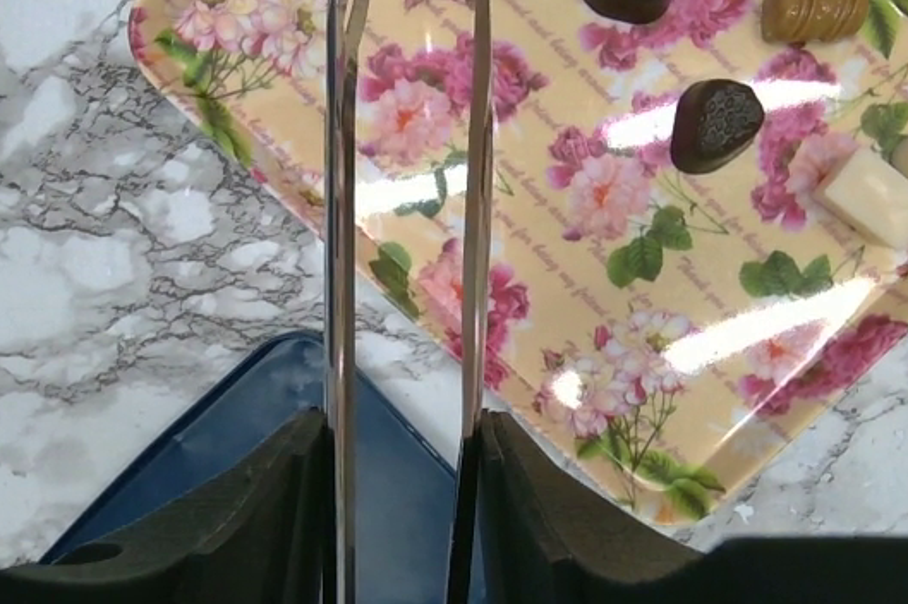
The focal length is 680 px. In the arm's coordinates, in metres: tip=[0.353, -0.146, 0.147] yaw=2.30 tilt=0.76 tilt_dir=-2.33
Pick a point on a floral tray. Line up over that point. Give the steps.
Floral tray: pixel (682, 316)
Where the gripper would land: (440, 353)
Error right in the image ≈ 0.095 m
Error up in the image ≈ 0.015 m
Image right, in the arm's axes = (cos(yaw), sin(yaw)) = (cos(2.30), sin(2.30)) = (-0.666, 0.746)
Image up, in the arm's axes = (-sin(yaw), cos(yaw)) = (-0.746, -0.666)
Move = error right * image right + error up * image up = 0.095 * (-0.666, 0.746) + 0.015 * (-0.746, -0.666) = (-0.074, 0.061) m
Goal = tip + move = (0.353, -0.146) + (-0.074, 0.061) = (0.279, -0.085) m
Length of the move = sqrt((-0.074)^2 + 0.061^2) = 0.096 m
Lined up before moving (within 0.02 m)? 0.096 >= 0.02, so no
